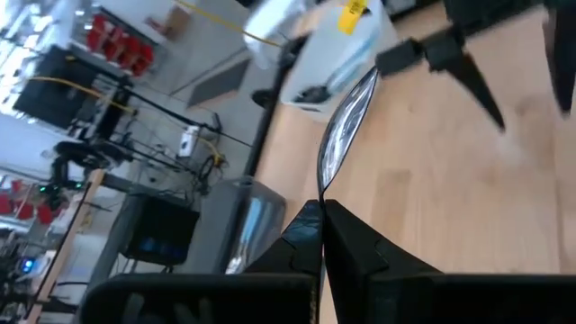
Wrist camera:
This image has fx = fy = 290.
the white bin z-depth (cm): 56
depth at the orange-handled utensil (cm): Orange-handled utensil not found.
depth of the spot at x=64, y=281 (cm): 273
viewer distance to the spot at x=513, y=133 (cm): 31
